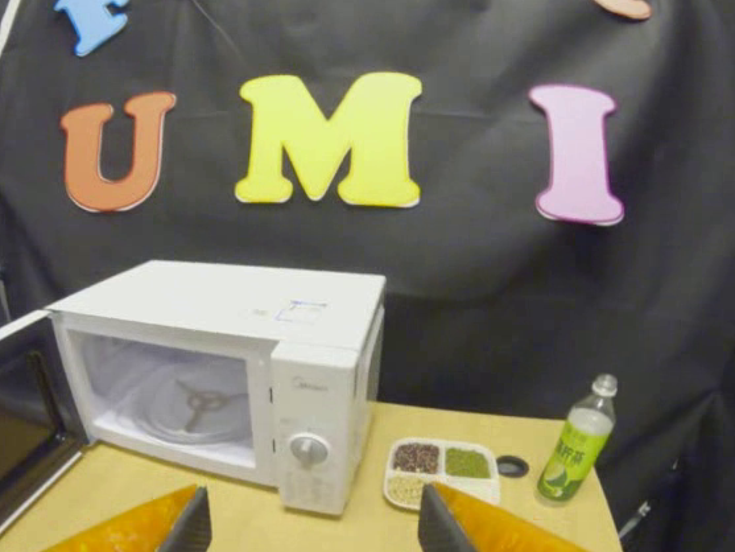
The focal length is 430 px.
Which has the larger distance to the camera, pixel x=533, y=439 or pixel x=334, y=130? Probably pixel x=334, y=130.
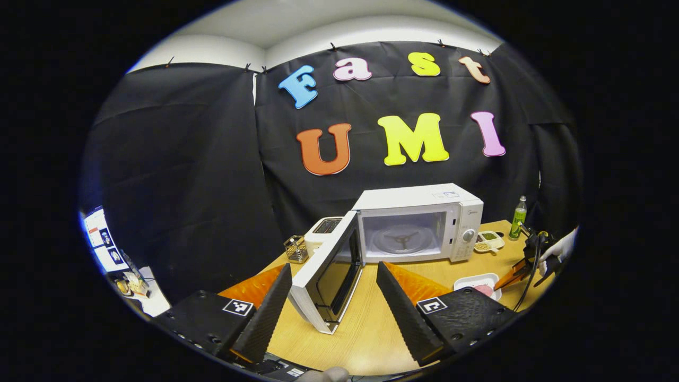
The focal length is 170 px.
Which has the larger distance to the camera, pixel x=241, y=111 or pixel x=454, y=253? Probably pixel x=241, y=111.
